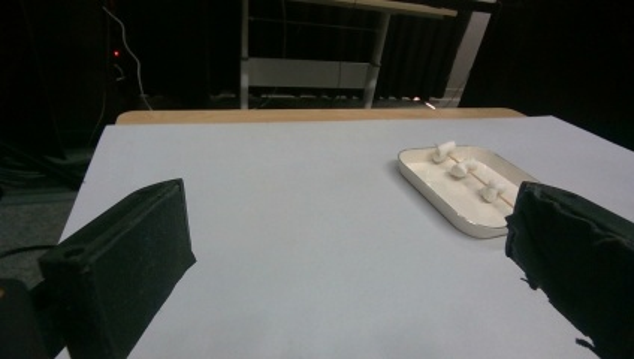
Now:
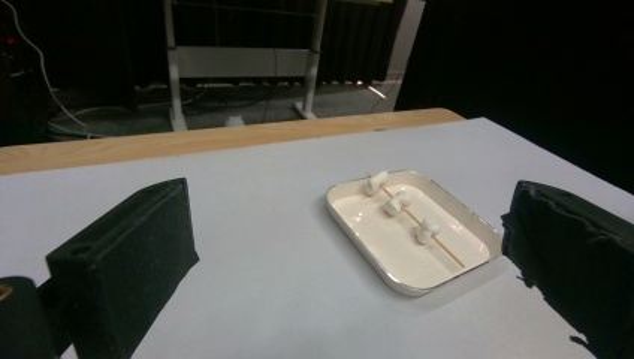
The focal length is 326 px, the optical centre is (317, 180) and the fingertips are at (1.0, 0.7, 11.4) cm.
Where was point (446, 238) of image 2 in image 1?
[511, 197]
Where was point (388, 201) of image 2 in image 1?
[454, 165]
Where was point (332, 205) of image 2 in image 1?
[405, 164]
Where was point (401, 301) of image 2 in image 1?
[469, 240]
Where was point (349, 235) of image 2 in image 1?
[419, 189]
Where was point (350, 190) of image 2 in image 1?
[419, 157]
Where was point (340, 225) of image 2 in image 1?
[410, 181]
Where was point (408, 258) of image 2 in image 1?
[475, 209]
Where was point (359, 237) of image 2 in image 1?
[430, 187]
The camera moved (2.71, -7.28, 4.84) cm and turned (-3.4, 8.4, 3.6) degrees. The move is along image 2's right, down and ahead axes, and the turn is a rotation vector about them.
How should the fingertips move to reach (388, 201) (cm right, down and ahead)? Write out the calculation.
Match in image 1: (454, 165)
Lens distortion: small
Corrected for the turn = (454, 165) rotated by (3.4, -8.4, -3.6) degrees = (399, 140)
Disparity in y = 140 - 201 = -61 px
Pixels from centre = 140 - 180 = -40 px
Depth = (focal length · move down - pixels from centre · move ahead) / disparity = (326 · (-7.28) - (-40) · 4.84) / (-61) = (-2373.28 - (-193.6)) / (-61) = -2179.68 / (-61) = 35.7 cm
Right of the camera = (x - centre x) · depth / focal length = (388 - 317) · 35.7 / 326 = 7.8 cm
Down from the camera = (y - centre y) · depth / focal length = (201 - 180) · 35.7 / 326 = 2.3 cm
From the fingertips = (right, down, depth) - fingertips = (7.8, 2.3, 35.7) - (1.0, 0.7, 11.4) = (6.8, 1.6, 24.3) cm
Between the fingers? no
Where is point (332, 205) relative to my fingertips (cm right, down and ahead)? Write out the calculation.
Match in image 1: (405, 164)
Lens distortion: small
Corrected for the turn = (405, 164) rotated by (3.4, -8.4, -3.6) degrees = (354, 141)
Disparity in y = 141 - 205 = -64 px
Pixels from centre = 141 - 180 = -39 px
Depth = (focal length · move down - pixels from centre · move ahead) / disparity = (326 · (-7.28) - (-39) · 4.84) / (-64) = (-2373.28 - (-188.76)) / (-64) = -2184.52 / (-64) = 34.1 cm
Right of the camera = (x - centre x) · depth / focal length = (332 - 317) · 34.1 / 326 = 1.6 cm
Down from the camera = (y - centre y) · depth / focal length = (205 - 180) · 34.1 / 326 = 2.6 cm
From the fingertips = (right, down, depth) - fingertips = (1.6, 2.6, 34.1) - (1.0, 0.7, 11.4) = (0.6, 1.9, 22.7) cm
Between the fingers? no
